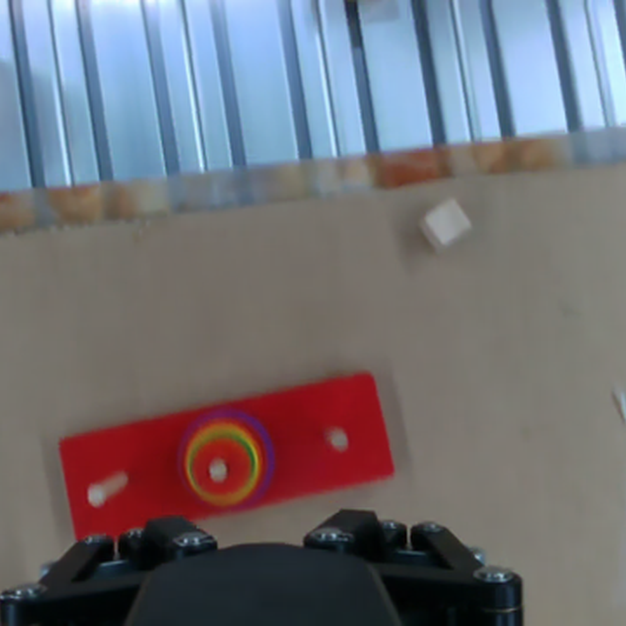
Input: Could you estimate how far the tiny red Hanoi block near 237,454 is from the camera?
A) 27.0 inches B) 15.5 inches C) 46.9 inches
Output: B)
Input: How much is the width of the tiny red Hanoi block near 237,454?
A) 1.2 inches B) 2.3 inches
Output: B)
Input: What length does the tiny red Hanoi block near 237,454 have?
A) 14.4 inches B) 7.1 inches C) 3.5 inches
Output: B)
